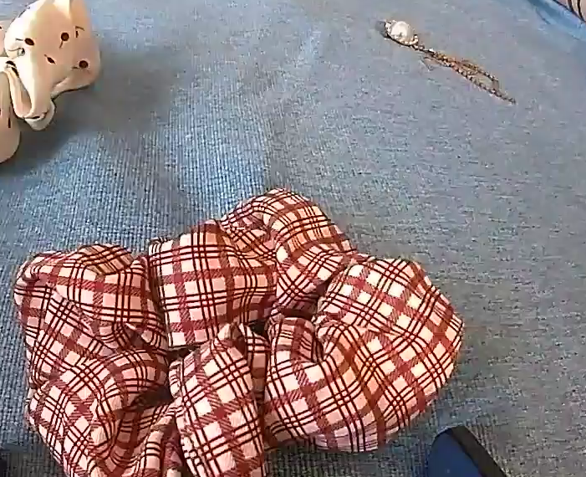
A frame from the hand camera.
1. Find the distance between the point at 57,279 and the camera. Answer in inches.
about 3.8 inches
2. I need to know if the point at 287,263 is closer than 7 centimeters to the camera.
no
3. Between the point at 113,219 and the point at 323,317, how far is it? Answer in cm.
about 8.0 centimeters
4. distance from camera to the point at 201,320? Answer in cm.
about 10.0 centimeters
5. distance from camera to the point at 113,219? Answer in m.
about 0.149 meters
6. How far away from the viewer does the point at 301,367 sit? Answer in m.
about 0.087 meters
